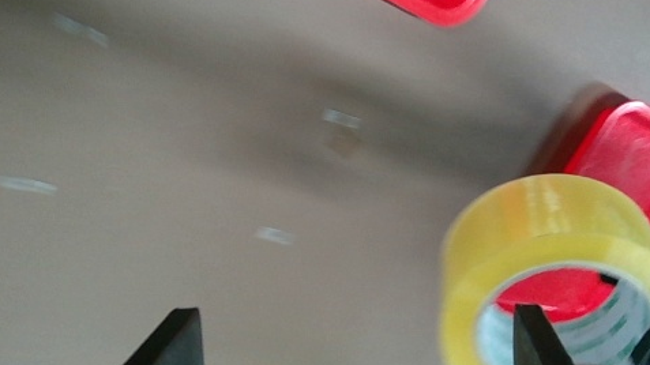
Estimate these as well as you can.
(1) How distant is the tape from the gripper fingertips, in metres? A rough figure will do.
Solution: 0.11 m
